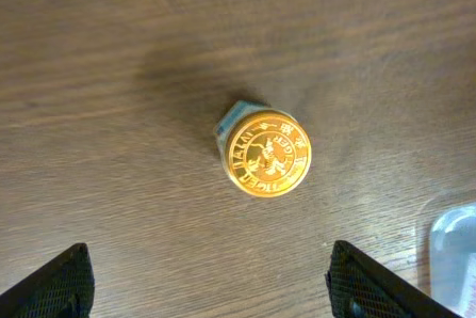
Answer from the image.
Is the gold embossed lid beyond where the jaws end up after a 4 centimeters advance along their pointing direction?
yep

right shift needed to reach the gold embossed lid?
yep

